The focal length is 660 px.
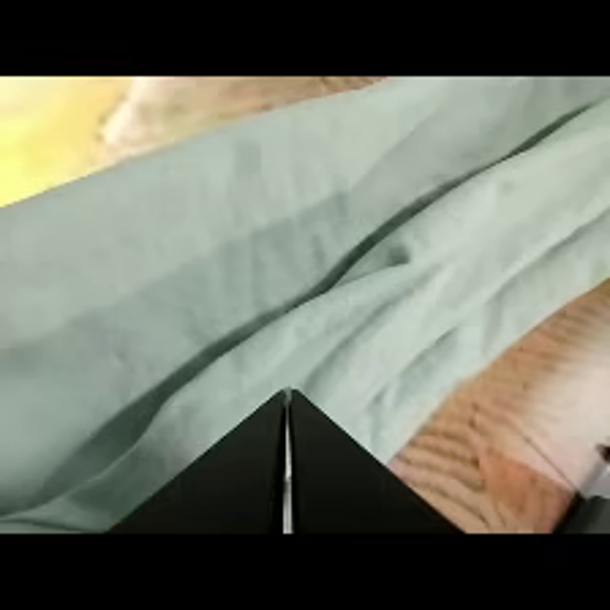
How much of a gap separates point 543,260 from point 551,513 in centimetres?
17.8

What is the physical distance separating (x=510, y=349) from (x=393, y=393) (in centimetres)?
10.6

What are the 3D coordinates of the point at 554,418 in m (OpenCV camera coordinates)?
(0.181, 0.069, 0.438)

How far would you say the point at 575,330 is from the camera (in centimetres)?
44.8

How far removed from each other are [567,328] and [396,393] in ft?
0.58

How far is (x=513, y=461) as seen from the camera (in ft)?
1.34

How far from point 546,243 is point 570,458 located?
163mm

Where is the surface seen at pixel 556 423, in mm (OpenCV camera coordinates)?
(184, 73, 442)

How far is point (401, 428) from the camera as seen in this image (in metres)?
0.33

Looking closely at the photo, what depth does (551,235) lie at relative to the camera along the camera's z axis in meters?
0.40

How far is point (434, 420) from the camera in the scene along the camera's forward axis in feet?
1.15

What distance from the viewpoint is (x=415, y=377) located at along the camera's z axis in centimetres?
33.7

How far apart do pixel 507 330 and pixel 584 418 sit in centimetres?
13.3

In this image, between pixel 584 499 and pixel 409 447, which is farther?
pixel 584 499

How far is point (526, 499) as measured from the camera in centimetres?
42.4

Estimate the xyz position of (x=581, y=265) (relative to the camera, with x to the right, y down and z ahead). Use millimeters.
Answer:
(195, -33, 430)

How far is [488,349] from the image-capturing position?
0.38 m

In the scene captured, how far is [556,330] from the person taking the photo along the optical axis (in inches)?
16.96

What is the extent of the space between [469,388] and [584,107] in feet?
0.65
